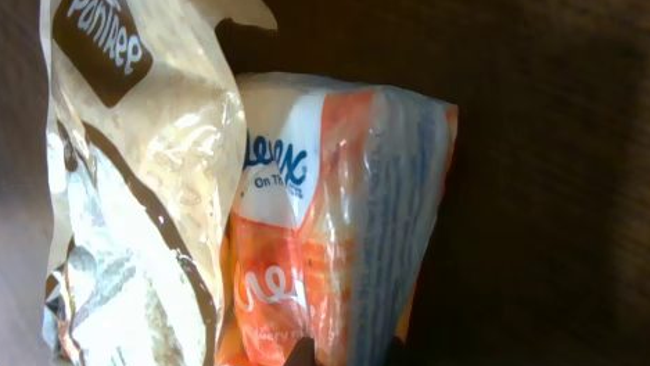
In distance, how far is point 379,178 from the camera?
0.066 metres

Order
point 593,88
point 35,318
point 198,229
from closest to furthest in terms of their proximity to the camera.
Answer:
point 593,88 → point 198,229 → point 35,318

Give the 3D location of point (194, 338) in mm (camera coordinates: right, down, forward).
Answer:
(-36, 43, 124)

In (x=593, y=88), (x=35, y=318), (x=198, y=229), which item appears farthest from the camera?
(x=35, y=318)

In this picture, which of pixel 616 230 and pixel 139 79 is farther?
pixel 139 79

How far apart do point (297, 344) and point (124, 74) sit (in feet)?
0.246

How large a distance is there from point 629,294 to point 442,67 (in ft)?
0.156

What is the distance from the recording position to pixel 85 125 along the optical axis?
4.74 inches

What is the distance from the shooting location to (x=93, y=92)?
0.117m

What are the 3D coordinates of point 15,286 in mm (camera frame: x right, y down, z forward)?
(-229, 77, 338)

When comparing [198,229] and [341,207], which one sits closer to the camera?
[341,207]

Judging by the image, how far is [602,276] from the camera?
0.068 metres

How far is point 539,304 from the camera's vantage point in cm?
7.5

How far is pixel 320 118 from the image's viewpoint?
69 mm

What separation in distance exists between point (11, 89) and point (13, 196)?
0.077m

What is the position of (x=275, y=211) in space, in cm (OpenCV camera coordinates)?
(-0.9, 0.5, 8.1)

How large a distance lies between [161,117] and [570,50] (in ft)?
0.248

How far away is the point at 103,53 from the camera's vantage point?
0.121 meters

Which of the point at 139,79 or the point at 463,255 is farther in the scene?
the point at 139,79

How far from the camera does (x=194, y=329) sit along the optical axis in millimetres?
122

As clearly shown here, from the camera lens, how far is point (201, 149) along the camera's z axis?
87 millimetres

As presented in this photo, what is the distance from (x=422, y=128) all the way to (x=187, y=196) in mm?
51

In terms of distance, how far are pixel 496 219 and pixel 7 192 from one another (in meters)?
0.333
